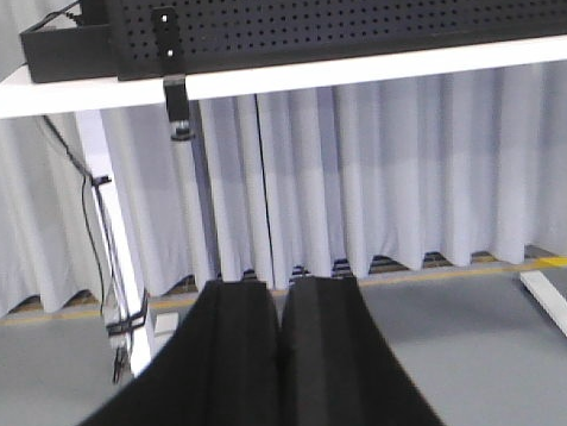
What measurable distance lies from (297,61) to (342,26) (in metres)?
0.079

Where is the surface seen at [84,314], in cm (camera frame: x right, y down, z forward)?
(-58.3, 29.7, 175.5)

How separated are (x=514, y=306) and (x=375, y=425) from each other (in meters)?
1.705

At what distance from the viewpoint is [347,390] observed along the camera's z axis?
8.5cm

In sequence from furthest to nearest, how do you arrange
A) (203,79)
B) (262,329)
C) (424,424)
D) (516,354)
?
(516,354) → (203,79) → (262,329) → (424,424)

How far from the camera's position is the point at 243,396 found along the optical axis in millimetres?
87

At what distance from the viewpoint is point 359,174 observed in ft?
5.359

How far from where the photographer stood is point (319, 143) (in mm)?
1583

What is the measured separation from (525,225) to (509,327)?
353 millimetres

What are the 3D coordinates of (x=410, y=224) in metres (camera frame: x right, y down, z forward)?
(0.371, 0.032, 1.726)

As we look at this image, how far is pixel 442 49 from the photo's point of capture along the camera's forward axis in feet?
2.716

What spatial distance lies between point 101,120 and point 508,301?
3.972 ft

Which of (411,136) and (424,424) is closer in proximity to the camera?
(424,424)

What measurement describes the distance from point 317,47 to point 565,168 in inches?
46.48

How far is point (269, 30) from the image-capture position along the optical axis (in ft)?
2.615

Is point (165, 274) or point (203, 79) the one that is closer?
point (203, 79)

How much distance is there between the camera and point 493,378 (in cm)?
142.2

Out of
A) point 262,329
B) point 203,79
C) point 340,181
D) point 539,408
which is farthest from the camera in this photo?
point 340,181

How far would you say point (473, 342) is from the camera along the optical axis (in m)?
1.539

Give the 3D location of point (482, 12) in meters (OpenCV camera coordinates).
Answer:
(0.279, -0.282, 0.814)

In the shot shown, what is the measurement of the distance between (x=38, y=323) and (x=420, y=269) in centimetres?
113.8

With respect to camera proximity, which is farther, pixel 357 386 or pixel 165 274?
pixel 165 274

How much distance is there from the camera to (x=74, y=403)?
144.3cm
